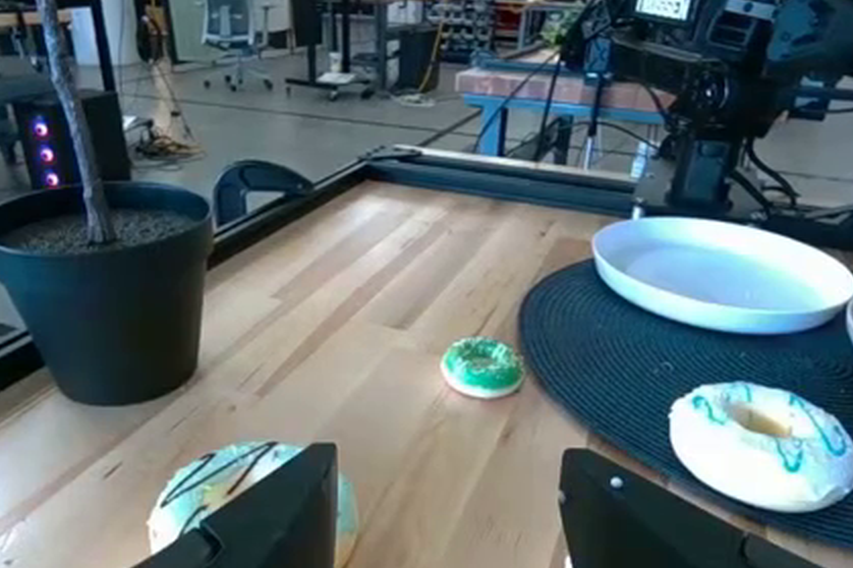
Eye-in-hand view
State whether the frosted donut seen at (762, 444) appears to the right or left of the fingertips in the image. Right.
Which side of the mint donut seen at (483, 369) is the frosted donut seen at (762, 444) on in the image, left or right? Right.
